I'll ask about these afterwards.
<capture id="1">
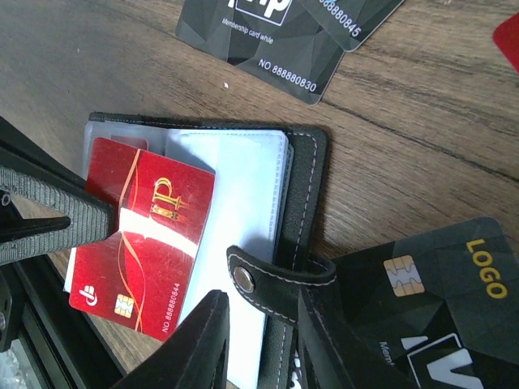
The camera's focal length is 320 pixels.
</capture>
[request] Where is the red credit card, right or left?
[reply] left
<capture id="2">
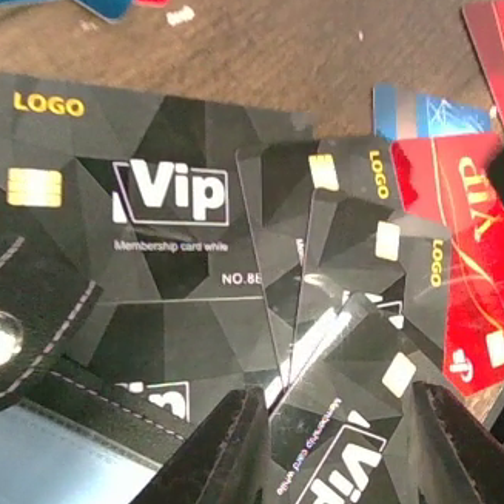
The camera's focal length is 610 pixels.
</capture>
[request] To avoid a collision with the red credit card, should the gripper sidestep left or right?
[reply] left
